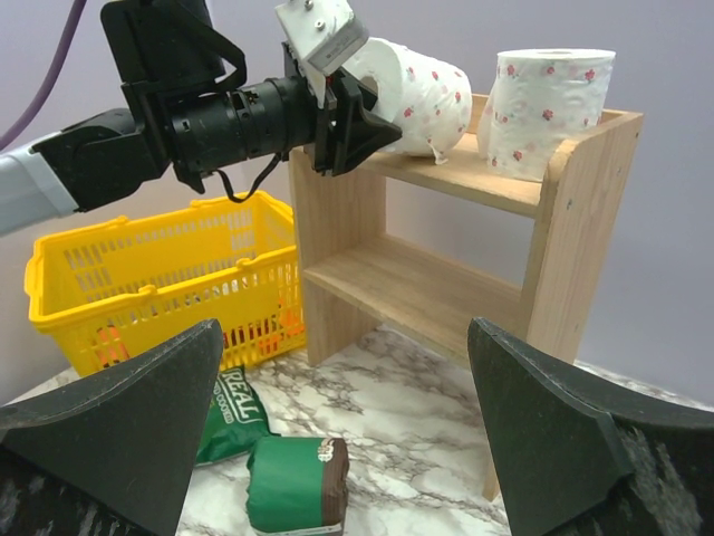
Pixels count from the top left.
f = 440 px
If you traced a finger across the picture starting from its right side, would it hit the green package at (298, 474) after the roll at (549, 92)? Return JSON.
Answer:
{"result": "yes"}
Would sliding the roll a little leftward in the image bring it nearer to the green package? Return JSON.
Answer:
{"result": "yes"}
